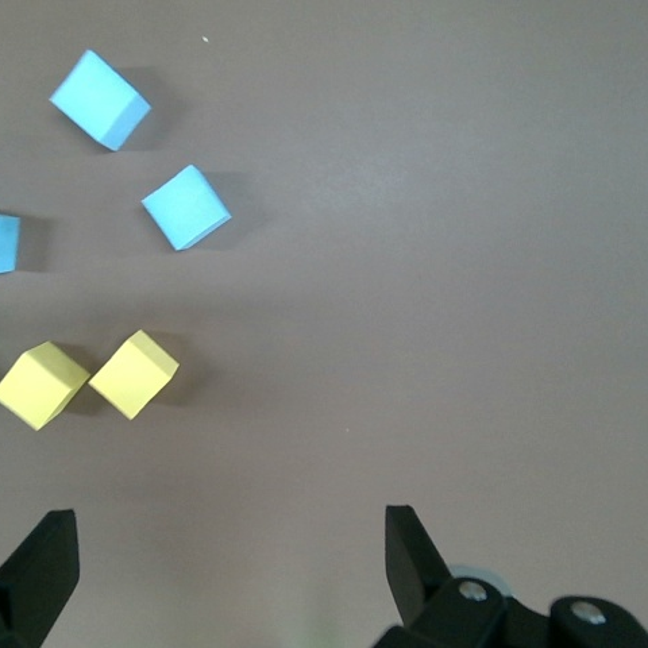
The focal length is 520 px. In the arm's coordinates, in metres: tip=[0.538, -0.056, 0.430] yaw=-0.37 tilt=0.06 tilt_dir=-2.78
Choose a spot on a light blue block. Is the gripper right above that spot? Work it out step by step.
Light blue block: at (186, 208)
Spot straight below the gripper: (270, 319)
Error right in the picture: about -0.080 m
Error up in the picture: about 0.119 m
Picture right, in the arm's axes = (cos(yaw), sin(yaw)) = (cos(-0.37), sin(-0.37)) = (0.932, -0.362)
Picture up, in the arm's axes = (-sin(yaw), cos(yaw)) = (0.362, 0.932)
Move = error right * picture right + error up * picture up = -0.080 * (0.932, -0.362) + 0.119 * (0.362, 0.932) = (-0.031, 0.140) m
New position = tip + move = (0.538, -0.056) + (-0.031, 0.140) = (0.507, 0.084) m
Length of the move = sqrt((-0.031)^2 + 0.140^2) = 0.143 m
Lined up (within 0.02 m)? 0.143 >= 0.02, so no
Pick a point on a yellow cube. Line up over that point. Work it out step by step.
Yellow cube: at (42, 381)
Spot straight below the gripper: (270, 319)
Error right in the picture: about -0.237 m
Error up in the picture: about -0.055 m
Picture right, in the arm's axes = (cos(yaw), sin(yaw)) = (cos(-0.37), sin(-0.37)) = (0.932, -0.362)
Picture up, in the arm's axes = (-sin(yaw), cos(yaw)) = (0.362, 0.932)
Move = error right * picture right + error up * picture up = -0.237 * (0.932, -0.362) + (-0.055) * (0.362, 0.932) = (-0.241, 0.035) m
New position = tip + move = (0.538, -0.056) + (-0.241, 0.035) = (0.297, -0.021) m
Length of the move = sqrt((-0.241)^2 + 0.035^2) = 0.244 m
Lined up already (within 0.02 m)? 0.244 >= 0.02, so no
